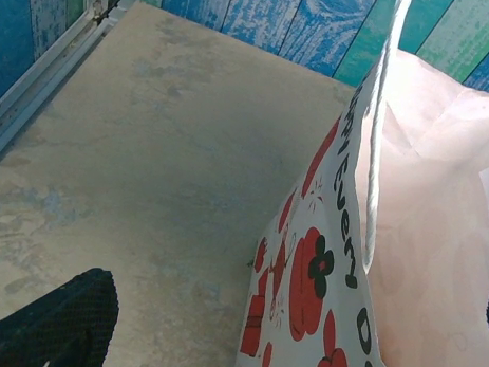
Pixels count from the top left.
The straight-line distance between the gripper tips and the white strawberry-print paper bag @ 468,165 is 242 millimeters.
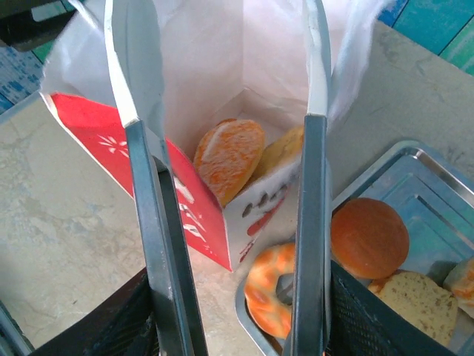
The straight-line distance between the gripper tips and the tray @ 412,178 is 391 millimeters.
